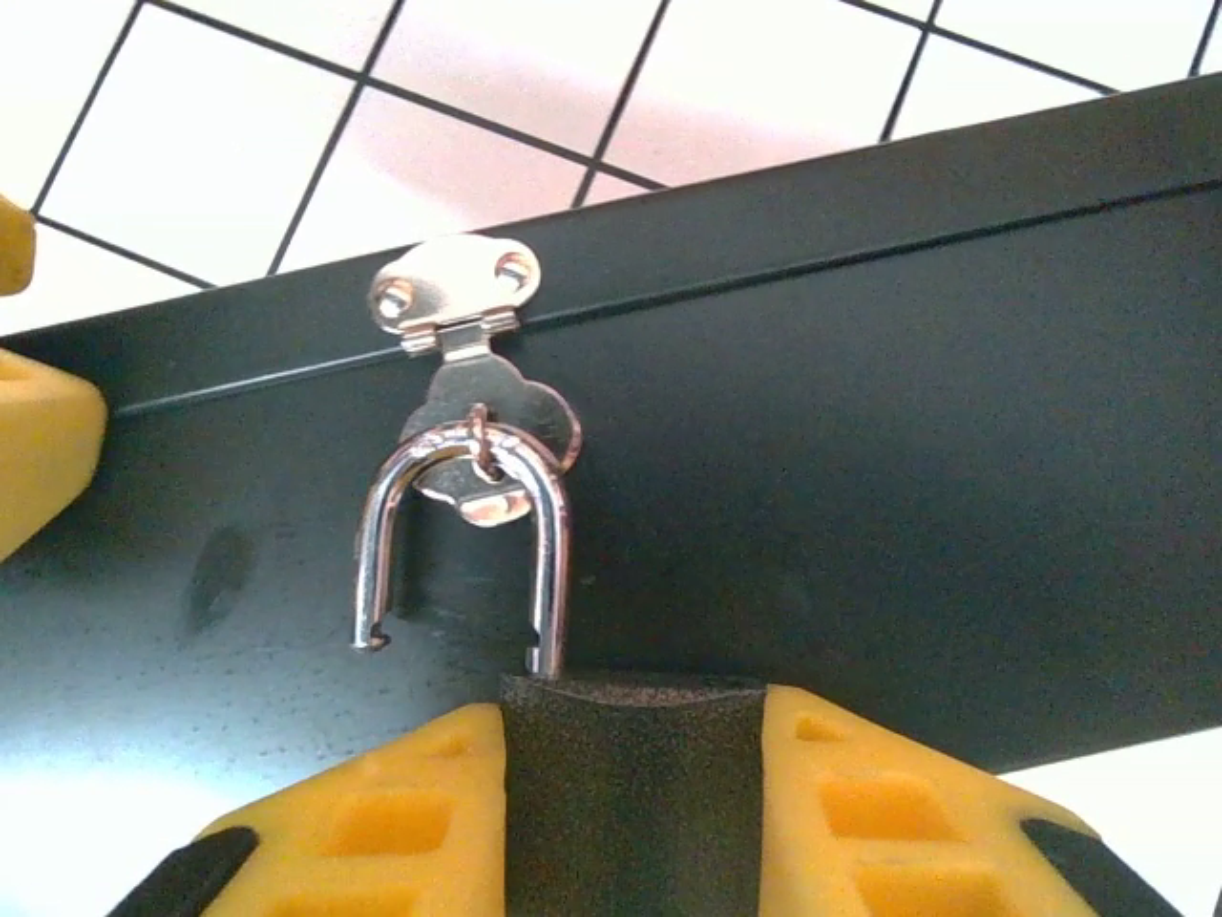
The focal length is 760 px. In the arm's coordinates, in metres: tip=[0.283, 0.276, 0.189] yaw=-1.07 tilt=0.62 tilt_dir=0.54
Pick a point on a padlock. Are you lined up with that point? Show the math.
Padlock: at (621, 711)
Spot straight below the gripper: (627, 745)
Gap right in the picture ~ 0.000 m
Gap up in the picture ~ 0.006 m
Picture right, in the arm's axes = (cos(yaw), sin(yaw)) = (cos(-1.07), sin(-1.07)) = (0.480, -0.877)
Picture up, in the arm's axes = (-sin(yaw), cos(yaw)) = (0.877, 0.480)
Move = gap right * picture right + gap up * picture up = 0.000 * (0.480, -0.877) + 0.006 * (0.877, 0.480) = (0.005, 0.003) m
New position = tip + move = (0.283, 0.276) + (0.005, 0.003) = (0.288, 0.279) m
Length of the move = sqrt(0.005**2 + 0.003**2) = 0.006 m
Lined up (within 0.02 m)? 0.006 < 0.02, so yes
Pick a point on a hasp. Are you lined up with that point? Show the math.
Hasp: at (455, 287)
Spot straight below the gripper: (627, 745)
Gap right in the picture ~ -0.022 m
Gap up in the picture ~ 0.059 m
Picture right, in the arm's axes = (cos(yaw), sin(yaw)) = (cos(-1.07), sin(-1.07)) = (0.480, -0.877)
Picture up, in the arm's axes = (-sin(yaw), cos(yaw)) = (0.877, 0.480)
Move = gap right * picture right + gap up * picture up = -0.022 * (0.480, -0.877) + 0.059 * (0.877, 0.480) = (0.041, 0.048) m
New position = tip + move = (0.283, 0.276) + (0.041, 0.048) = (0.324, 0.324) m
Length of the move = sqrt(0.041**2 + 0.048**2) = 0.063 m
Lined up (within 0.02 m)? 0.063 >= 0.02, so no
